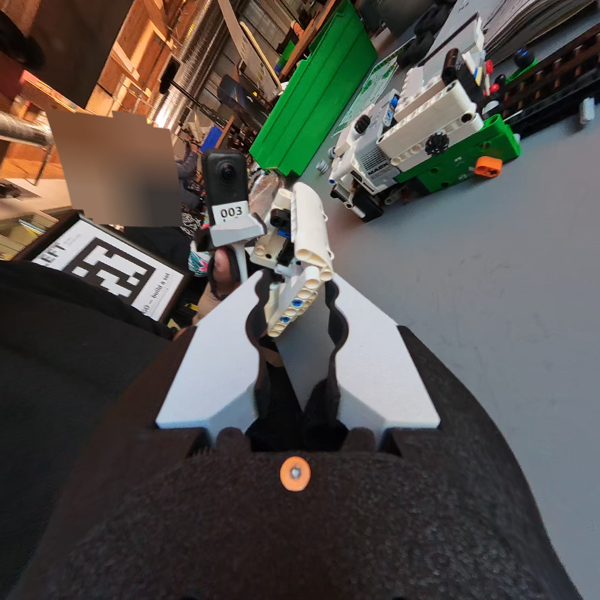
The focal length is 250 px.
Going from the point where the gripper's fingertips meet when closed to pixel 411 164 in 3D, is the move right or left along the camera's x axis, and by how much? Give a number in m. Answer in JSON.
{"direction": "right", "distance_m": 0.084}

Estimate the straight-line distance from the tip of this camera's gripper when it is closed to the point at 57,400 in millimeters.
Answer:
204

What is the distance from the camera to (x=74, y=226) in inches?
23.47

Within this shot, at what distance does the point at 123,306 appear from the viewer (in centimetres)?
37.2

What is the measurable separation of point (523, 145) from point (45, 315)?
0.411 meters

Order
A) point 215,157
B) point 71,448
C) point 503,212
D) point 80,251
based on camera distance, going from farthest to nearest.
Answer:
point 80,251 → point 215,157 → point 71,448 → point 503,212

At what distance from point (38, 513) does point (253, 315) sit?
0.198 metres

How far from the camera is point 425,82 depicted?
176mm

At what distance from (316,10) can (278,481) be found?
6666mm

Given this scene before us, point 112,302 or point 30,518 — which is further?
point 112,302

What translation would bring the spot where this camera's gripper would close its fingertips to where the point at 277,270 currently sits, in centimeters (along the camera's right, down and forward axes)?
(-1.5, -0.5, 1.9)

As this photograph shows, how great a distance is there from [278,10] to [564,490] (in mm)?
7350

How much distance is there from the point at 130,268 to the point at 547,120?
2.494 feet

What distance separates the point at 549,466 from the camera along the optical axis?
0.094 metres

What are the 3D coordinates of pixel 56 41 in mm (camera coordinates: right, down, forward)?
(-2617, -2781, 2704)

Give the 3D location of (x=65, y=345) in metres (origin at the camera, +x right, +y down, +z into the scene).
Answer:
(-0.210, 0.041, 0.225)

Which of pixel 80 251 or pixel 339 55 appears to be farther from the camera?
pixel 80 251

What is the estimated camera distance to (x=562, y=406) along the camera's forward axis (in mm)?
98

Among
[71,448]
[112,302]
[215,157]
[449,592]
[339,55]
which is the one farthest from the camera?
[339,55]

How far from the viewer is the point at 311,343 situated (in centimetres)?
24.6

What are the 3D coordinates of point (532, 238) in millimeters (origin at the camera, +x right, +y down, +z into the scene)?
(123, -33, 133)

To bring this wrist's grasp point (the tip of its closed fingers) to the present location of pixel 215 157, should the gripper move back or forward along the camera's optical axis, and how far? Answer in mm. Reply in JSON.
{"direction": "forward", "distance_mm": 96}

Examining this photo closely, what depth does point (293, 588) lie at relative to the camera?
0.037 metres

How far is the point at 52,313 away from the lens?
0.246m

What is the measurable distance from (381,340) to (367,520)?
0.052 meters

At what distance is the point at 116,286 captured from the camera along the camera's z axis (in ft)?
1.979

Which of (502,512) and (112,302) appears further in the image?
(112,302)
